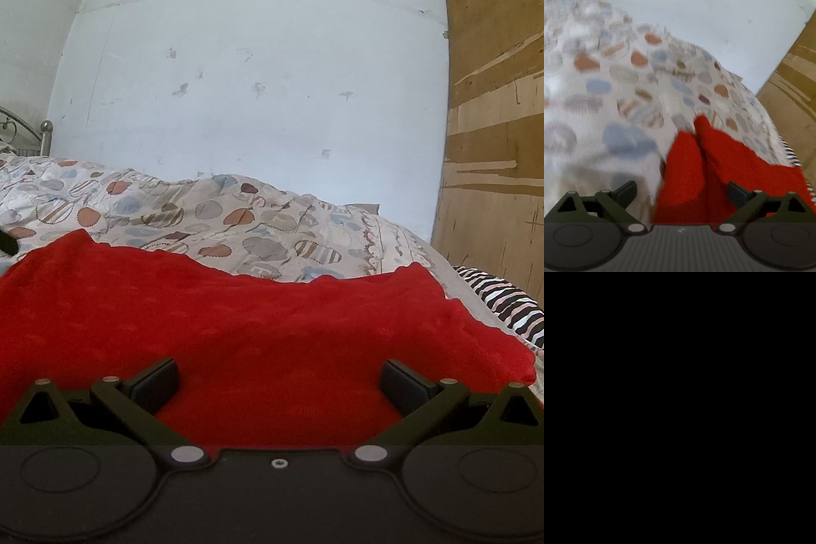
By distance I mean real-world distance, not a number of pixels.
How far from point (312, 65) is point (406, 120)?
55.2cm

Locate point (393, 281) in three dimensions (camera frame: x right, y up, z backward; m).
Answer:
(0.105, -0.008, -0.256)

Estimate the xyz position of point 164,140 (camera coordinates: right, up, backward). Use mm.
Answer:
(-569, 697, -1478)

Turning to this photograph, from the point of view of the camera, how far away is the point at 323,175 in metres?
1.460

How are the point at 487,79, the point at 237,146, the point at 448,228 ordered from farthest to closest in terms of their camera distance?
the point at 237,146 > the point at 448,228 > the point at 487,79

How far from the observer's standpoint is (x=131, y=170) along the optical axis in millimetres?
730

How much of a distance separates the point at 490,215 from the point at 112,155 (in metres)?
1.850

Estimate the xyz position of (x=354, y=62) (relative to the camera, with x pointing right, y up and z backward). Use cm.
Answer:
(41.1, 108.6, -131.0)

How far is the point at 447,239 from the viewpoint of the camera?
128.1 centimetres

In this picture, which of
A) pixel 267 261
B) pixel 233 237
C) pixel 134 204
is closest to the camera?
pixel 267 261

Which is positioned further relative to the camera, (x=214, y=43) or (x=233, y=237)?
(x=214, y=43)

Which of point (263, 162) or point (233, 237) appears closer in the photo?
point (233, 237)

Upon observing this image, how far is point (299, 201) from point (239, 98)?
102.0cm

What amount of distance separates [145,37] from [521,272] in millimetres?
2132

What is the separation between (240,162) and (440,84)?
115.1cm

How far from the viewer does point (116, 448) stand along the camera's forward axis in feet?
0.166

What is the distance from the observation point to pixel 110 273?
23.9cm

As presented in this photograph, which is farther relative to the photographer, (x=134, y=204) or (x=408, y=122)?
(x=408, y=122)

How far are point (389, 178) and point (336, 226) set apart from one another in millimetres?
983

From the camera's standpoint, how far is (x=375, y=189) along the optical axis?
1449 mm

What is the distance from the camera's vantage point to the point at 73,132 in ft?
4.889

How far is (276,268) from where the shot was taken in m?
0.426

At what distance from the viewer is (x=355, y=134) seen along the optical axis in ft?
4.589
